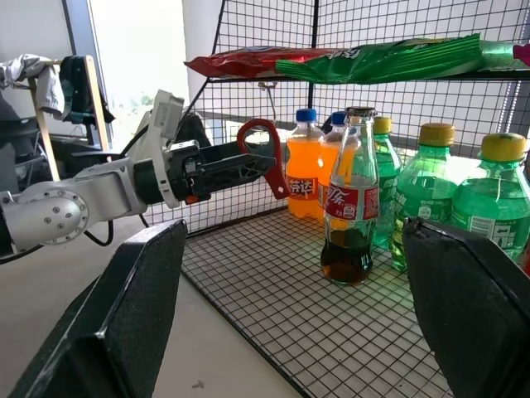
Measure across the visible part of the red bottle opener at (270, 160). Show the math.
Actual size ≈ 9.4 cm
Edge pixels: (248, 122), (289, 194)
Size in the image = √((289 - 248)² + (194 - 122)²) = 83 px
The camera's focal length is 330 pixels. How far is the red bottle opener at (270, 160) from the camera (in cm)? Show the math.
Distance = focal length × actual size / size in the image = 330 × 9.4 / 83 = 37.4 cm
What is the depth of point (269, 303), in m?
0.313
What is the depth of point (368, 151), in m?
0.307
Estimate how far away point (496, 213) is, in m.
0.265
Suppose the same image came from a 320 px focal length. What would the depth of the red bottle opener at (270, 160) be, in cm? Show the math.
Distance = focal length × actual size / size in the image = 320 × 9.4 / 83 = 36.2 cm
